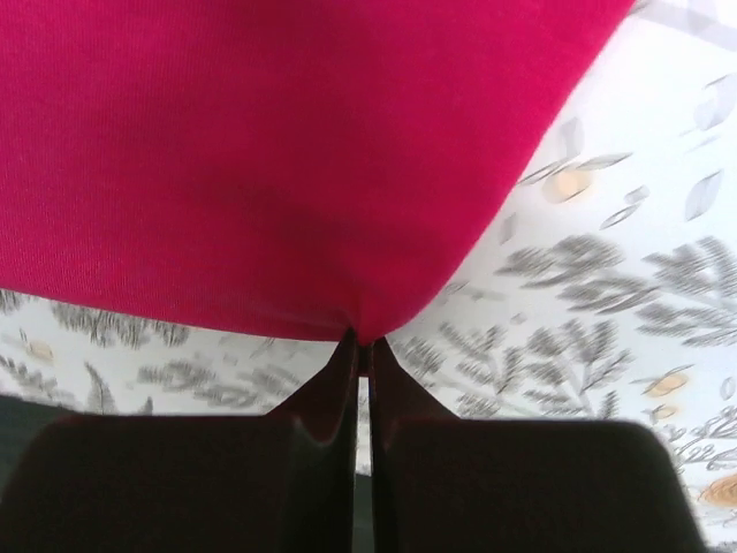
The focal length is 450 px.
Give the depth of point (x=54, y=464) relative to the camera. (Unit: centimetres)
3.2 cm.
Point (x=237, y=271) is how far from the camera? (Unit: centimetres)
13.2 cm.
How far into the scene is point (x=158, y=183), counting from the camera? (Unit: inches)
4.6 in.
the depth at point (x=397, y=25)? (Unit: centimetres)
9.0 cm.
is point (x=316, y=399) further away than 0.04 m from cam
Yep.
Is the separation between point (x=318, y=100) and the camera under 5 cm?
Nope.
